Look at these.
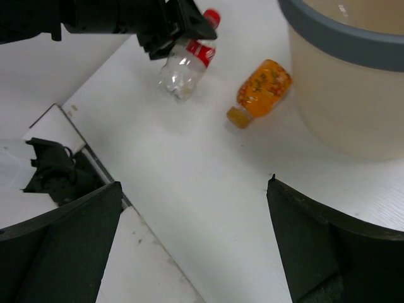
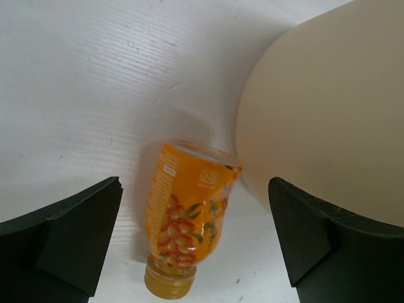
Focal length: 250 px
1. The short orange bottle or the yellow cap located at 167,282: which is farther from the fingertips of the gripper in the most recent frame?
yellow cap
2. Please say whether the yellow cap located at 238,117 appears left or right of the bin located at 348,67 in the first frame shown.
left
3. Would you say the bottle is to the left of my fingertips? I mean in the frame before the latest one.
nope
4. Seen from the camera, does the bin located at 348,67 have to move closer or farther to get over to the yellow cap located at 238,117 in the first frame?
farther
